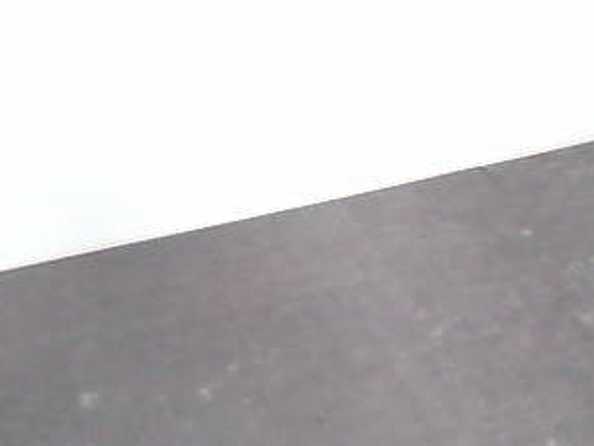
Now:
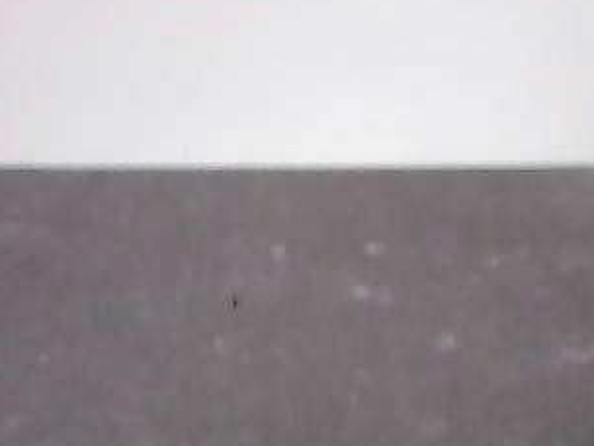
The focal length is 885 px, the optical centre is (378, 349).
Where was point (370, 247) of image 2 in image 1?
[84, 398]
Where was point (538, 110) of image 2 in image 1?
[239, 169]
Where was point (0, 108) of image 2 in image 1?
out of view
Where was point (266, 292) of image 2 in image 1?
out of view
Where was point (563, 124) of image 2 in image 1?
[267, 176]
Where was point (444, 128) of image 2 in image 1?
[149, 203]
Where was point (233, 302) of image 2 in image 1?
out of view
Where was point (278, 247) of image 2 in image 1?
out of view
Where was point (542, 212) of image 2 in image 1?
[253, 299]
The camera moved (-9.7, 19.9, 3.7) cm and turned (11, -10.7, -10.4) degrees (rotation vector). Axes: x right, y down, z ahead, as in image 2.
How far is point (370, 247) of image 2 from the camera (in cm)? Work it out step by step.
Same point in image 1: (84, 398)
Lens distortion: small
Without the rotation = (84, 398) rotated by (-11, 10.7, 10.4) degrees = (234, 527)
Disparity in y = 527 − 247 = 280 px
Pixels from centre = 527 − 349 = 178 px
Depth = (focal length × move down − pixels from centre × move ahead) ÷ disparity = (885 × 19.9 − 178 × 3.7) ÷ 280 = (17611.5 − 658.6) ÷ 280 = 16952.9 ÷ 280 = 60.5 cm
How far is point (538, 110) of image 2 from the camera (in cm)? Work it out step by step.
Same point in image 1: (239, 169)
Lens distortion: small
Without the rotation = (239, 169) rotated by (-11, 10.7, 10.4) degrees = (425, 335)
Disparity in y = 335 − 110 = 225 px
Pixels from centre = 335 − 349 = -14 px
Depth = (focal length × move down − pixels from centre × move ahead) ÷ disparity = (885 × 19.9 − (-14) × 3.7) ÷ 225 = (17611.5 − (-51.8)) ÷ 225 = 17663.3 ÷ 225 = 78.5 cm
